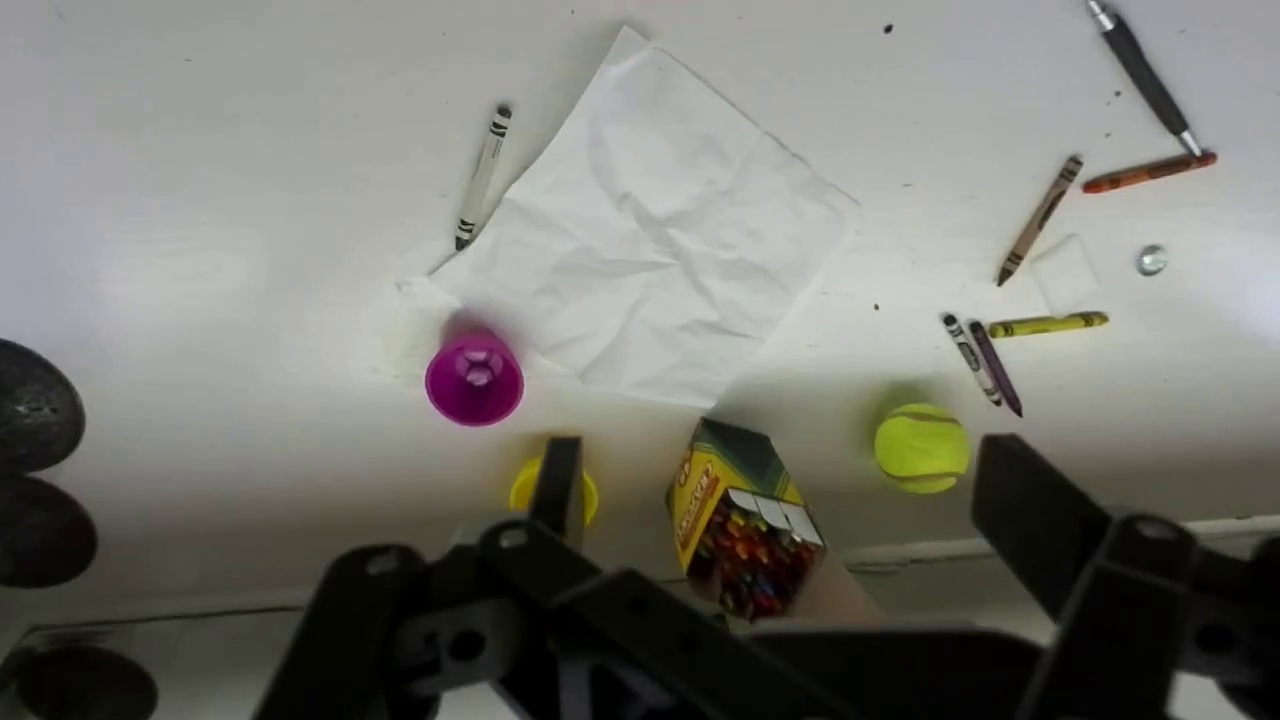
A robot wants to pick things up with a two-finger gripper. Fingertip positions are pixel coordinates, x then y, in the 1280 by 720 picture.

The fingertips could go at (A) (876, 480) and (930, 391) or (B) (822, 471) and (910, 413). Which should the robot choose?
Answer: A

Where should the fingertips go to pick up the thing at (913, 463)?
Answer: [[866, 472], [961, 402]]

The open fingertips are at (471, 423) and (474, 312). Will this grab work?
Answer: Yes

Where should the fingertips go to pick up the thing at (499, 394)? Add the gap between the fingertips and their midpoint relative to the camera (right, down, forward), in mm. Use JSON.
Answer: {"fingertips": [[414, 357], [539, 380]], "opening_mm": 82, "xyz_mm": [-109, 4, 484]}

